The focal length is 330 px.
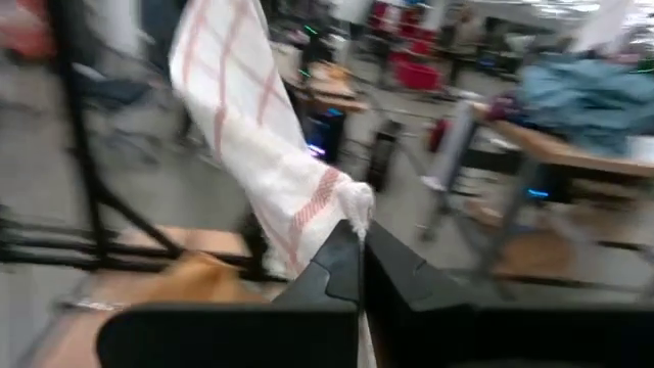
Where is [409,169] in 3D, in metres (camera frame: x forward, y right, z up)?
(3.400, 0.862, 0.152)

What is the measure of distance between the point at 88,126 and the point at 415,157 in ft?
11.240

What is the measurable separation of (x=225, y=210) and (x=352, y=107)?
112.8 centimetres

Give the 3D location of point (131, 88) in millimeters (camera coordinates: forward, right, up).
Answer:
(2482, -1458, 720)

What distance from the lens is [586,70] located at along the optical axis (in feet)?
4.791

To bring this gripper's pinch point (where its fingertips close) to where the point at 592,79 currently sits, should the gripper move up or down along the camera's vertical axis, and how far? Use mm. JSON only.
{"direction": "up", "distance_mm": 476}

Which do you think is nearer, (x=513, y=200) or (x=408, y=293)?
(x=408, y=293)

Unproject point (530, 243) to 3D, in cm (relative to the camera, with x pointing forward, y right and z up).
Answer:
(182.4, 114.0, -33.0)

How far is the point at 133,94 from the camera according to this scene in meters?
2.475

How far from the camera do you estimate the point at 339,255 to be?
7.9 cm

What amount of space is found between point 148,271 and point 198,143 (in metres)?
2.554

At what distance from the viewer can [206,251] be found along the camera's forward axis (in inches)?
35.73

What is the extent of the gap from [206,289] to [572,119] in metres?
1.614

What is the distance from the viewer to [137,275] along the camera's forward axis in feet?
2.628

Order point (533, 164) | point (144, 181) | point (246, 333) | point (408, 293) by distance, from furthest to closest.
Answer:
point (144, 181) > point (533, 164) > point (408, 293) > point (246, 333)

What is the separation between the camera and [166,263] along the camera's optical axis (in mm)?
836

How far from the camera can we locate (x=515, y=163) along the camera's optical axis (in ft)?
6.535

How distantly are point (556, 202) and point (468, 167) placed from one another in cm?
62.2

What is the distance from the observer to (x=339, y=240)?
0.290ft

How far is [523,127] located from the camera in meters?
1.604

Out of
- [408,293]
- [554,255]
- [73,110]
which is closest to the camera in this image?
[408,293]

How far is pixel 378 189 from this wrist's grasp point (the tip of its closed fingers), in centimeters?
283.0

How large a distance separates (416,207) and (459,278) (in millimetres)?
810

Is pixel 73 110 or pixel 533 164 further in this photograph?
pixel 533 164

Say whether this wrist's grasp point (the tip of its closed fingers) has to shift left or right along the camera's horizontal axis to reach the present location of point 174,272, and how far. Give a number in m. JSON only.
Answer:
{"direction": "left", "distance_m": 0.345}

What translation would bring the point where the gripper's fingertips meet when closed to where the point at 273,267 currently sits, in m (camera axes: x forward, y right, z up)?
(0.753, -0.144, -0.197)

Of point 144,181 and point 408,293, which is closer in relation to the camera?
point 408,293
